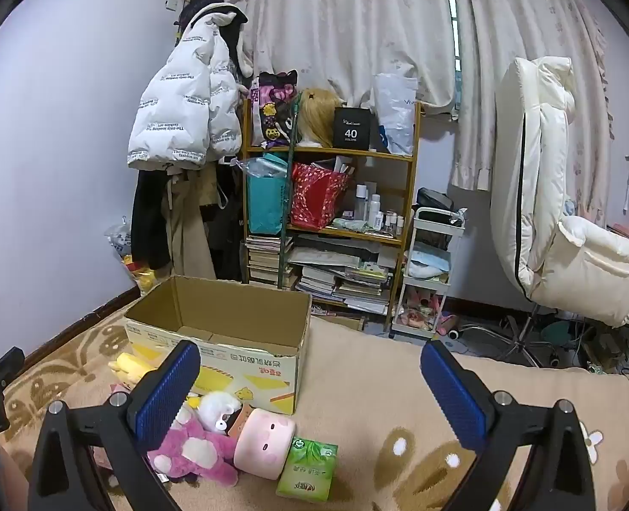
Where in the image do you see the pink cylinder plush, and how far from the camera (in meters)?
[265,444], 0.212 meters

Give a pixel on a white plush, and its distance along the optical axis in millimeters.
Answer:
(218, 408), 257 millimeters

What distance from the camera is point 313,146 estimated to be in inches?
37.71

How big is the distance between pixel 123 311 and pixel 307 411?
483mm

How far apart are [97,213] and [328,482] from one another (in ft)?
4.315

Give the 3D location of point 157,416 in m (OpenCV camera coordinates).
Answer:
(-0.049, 0.050, 0.060)

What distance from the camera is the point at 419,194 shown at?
906 millimetres

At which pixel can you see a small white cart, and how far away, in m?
(427, 274), 0.950 m

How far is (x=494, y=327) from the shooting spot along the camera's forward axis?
1.116m

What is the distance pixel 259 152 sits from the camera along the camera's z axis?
40.68 inches

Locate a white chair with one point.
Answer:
(567,223)

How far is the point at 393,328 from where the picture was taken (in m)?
1.092

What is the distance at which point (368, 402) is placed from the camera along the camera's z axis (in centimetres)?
33.0

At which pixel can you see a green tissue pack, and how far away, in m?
(307, 470), 0.207 m

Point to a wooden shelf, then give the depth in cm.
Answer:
(347, 234), 103.3 cm

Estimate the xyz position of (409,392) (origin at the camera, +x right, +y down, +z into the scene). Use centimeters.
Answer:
(14.6, 20.8, 34.4)

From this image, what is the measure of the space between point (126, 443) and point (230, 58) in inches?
51.13

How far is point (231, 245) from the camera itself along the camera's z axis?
124.5 cm

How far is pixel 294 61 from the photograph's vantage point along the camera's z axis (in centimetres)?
99.1

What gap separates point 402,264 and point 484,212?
53.0cm

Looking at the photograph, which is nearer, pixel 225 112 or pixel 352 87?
pixel 225 112

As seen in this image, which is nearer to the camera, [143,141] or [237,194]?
[143,141]

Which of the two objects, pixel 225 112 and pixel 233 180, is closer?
pixel 225 112
